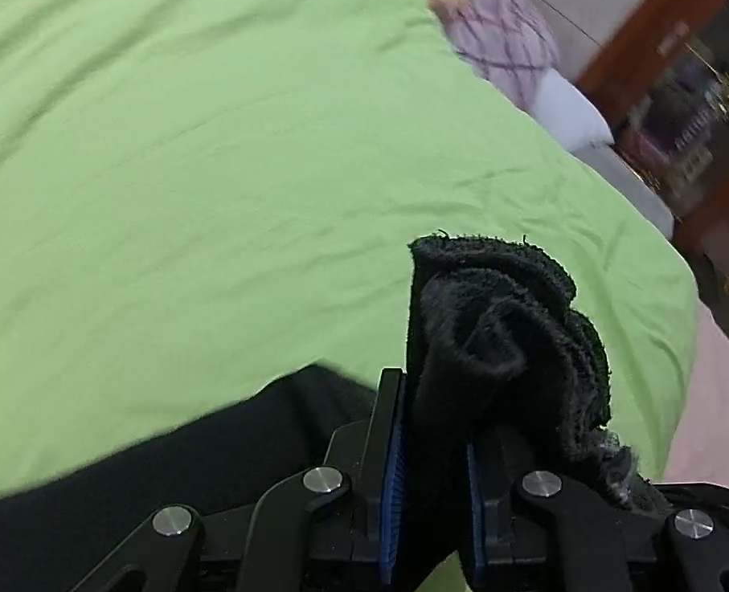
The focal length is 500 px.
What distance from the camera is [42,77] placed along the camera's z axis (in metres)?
0.263

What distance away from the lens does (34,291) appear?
0.209m

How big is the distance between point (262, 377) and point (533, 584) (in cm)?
19.6

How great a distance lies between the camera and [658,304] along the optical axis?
0.451m

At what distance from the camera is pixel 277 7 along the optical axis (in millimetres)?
436

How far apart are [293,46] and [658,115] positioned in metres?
1.819

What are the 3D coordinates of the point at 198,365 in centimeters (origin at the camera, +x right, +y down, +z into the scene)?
(-8.1, 3.5, 23.3)

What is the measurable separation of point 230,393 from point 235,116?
0.676 ft

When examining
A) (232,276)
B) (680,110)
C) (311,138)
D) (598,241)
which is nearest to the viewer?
(232,276)

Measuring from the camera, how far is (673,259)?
0.530m

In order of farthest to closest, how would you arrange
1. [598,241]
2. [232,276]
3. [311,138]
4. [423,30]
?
1. [423,30]
2. [598,241]
3. [311,138]
4. [232,276]

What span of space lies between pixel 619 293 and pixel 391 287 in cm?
24.6

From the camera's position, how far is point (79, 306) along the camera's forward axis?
218mm

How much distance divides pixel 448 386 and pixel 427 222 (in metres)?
0.292

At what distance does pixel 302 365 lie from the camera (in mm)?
260

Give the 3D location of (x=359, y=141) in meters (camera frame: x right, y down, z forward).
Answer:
(-0.006, -0.124, 0.388)

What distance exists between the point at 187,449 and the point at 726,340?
2.108 metres

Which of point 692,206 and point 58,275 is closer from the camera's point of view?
point 58,275

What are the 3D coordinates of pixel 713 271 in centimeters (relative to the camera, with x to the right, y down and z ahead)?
(143.3, -7.6, 169.0)

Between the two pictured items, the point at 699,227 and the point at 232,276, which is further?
the point at 699,227

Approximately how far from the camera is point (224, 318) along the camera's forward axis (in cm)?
25.5

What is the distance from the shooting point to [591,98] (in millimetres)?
1739

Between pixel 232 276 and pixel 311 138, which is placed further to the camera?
pixel 311 138
